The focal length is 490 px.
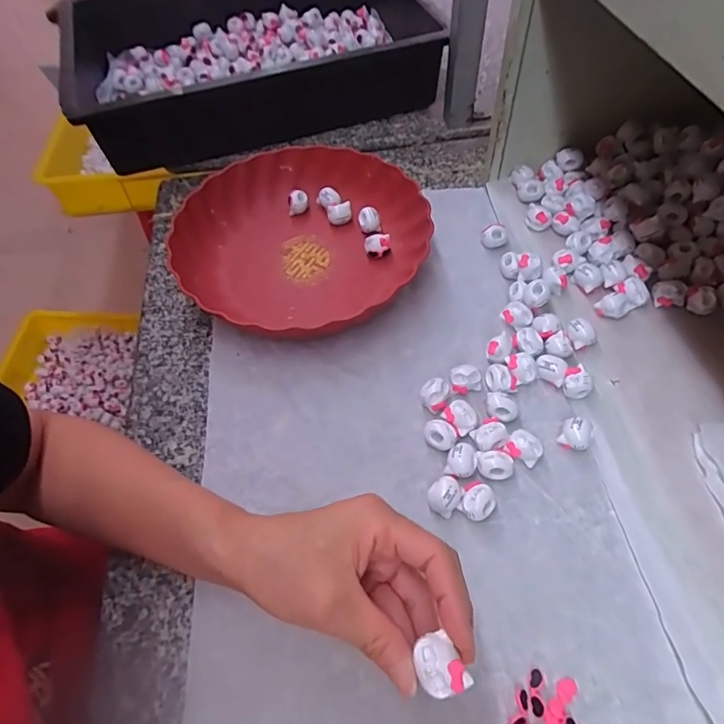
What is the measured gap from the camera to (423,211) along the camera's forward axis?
0.473 meters

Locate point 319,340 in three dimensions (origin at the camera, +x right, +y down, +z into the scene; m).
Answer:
(-0.039, -0.020, 0.442)

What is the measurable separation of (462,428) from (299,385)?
139 mm

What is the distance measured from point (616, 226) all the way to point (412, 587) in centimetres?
38.4

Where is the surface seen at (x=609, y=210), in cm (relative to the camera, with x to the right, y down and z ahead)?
(23.3, -14.3, 45.2)

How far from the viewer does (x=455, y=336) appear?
1.424ft

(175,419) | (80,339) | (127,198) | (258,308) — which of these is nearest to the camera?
(175,419)

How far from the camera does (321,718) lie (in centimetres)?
29.3

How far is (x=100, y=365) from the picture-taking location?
1.192 meters

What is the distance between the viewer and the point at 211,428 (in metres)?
0.399

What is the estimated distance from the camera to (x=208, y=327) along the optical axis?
0.457 metres

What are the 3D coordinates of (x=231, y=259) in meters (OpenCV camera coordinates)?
(-0.134, -0.106, 0.498)

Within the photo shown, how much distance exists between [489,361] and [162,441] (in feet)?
0.912

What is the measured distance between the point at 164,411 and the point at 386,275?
242mm

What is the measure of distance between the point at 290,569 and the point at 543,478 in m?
0.214

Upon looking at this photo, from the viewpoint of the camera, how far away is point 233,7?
0.696 meters

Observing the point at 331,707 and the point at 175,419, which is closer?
the point at 331,707

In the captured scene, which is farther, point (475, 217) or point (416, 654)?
point (475, 217)

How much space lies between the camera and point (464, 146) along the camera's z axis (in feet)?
1.938

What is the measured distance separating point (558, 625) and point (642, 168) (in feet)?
1.390

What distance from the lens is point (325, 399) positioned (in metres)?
0.402

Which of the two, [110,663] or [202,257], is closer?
[110,663]

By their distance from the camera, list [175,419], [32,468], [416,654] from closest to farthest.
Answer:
[416,654] → [32,468] → [175,419]
